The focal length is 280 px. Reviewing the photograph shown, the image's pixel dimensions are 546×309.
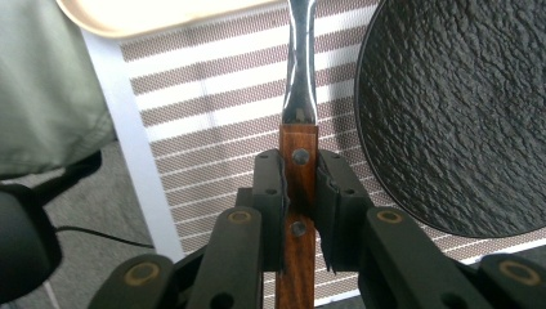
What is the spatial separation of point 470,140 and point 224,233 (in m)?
0.211

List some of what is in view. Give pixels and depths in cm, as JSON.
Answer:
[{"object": "plate", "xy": [462, 110], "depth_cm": 20.0}, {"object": "fork", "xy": [299, 77], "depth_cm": 9.7}]

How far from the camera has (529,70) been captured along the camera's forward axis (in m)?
0.197

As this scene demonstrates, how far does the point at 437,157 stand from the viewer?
20.2 centimetres

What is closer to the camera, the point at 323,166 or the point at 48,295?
the point at 323,166

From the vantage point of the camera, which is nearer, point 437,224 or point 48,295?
point 437,224

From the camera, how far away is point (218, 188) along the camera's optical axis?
0.683 ft

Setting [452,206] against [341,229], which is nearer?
[341,229]

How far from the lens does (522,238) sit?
235 mm

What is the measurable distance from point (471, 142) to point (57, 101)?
33.3cm

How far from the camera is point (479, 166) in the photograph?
0.206 meters

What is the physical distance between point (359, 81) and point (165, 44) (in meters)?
0.132

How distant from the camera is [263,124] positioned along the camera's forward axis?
0.202 metres

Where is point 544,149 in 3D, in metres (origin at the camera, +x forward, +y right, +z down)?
(0.205, 0.200, -0.003)

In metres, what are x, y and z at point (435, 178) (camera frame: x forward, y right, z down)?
(0.202, 0.119, 0.018)

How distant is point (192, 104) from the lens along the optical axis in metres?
0.197

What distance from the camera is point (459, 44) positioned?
0.191 metres

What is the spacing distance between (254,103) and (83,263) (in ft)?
3.238
